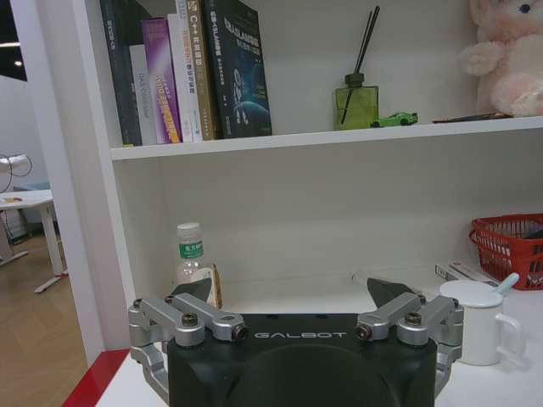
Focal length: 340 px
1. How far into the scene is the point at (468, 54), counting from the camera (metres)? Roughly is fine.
The depth is 0.64 metres.
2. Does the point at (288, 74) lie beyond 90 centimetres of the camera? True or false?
false
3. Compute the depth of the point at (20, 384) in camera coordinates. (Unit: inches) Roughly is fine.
I'd say 65 inches.
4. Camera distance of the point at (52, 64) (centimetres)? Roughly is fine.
Approximately 71 centimetres.
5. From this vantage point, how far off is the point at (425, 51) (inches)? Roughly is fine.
About 28 inches.
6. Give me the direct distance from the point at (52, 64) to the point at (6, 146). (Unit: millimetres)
My estimate is 4471 millimetres.
